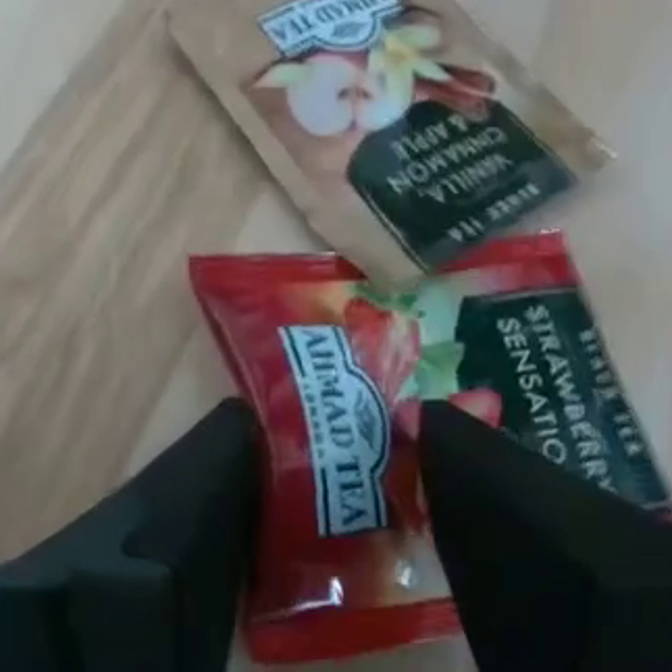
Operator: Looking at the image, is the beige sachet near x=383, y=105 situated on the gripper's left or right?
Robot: right
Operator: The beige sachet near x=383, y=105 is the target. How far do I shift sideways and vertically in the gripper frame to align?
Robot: right by 1.3 cm, up by 4.6 cm
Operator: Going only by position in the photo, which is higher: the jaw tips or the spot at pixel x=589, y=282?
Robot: the spot at pixel x=589, y=282
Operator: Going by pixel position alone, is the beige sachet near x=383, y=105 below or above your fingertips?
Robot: above
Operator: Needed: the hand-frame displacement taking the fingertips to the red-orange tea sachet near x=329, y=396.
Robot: left by 0.2 cm, up by 0.8 cm, back by 0.7 cm
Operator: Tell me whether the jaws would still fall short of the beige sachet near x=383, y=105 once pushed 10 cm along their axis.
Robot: no
